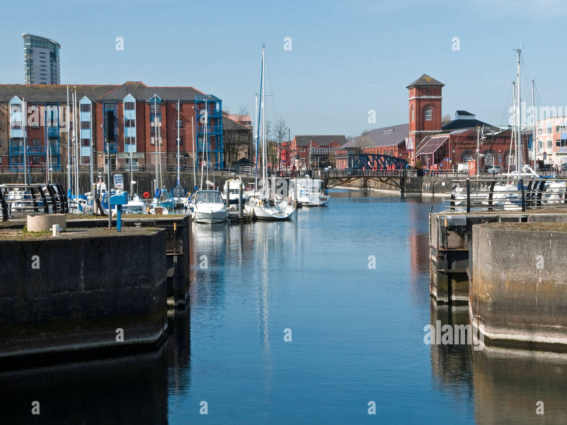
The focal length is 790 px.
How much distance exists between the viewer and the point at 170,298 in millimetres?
27076

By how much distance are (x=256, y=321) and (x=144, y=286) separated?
6.32 metres

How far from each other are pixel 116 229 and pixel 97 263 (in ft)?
11.2

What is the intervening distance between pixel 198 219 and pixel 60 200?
32.3m

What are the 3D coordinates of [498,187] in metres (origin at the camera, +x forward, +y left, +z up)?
(70.51, -19.33, 2.21)

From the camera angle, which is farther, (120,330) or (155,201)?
(155,201)

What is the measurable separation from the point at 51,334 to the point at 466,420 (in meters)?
10.0

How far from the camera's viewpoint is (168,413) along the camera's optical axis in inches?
664

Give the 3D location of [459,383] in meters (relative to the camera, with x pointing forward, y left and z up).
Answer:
(18.83, -4.21, -4.10)

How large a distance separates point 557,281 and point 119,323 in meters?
11.1

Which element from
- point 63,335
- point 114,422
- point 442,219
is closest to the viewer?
point 114,422

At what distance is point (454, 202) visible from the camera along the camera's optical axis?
33.5 meters

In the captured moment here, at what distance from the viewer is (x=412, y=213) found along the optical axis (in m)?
78.1

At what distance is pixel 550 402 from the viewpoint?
17133 millimetres

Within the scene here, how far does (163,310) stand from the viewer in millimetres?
22260

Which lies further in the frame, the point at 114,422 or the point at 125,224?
the point at 125,224

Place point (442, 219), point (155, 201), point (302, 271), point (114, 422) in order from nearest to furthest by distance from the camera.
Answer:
1. point (114, 422)
2. point (442, 219)
3. point (302, 271)
4. point (155, 201)

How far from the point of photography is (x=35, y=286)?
19188 millimetres

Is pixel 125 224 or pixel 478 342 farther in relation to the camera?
pixel 125 224

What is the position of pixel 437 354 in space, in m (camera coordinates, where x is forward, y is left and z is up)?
(21.50, -4.22, -3.90)

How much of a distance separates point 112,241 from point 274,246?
96.4ft

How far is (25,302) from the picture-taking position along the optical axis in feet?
62.4

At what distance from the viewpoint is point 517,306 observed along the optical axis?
20.1m
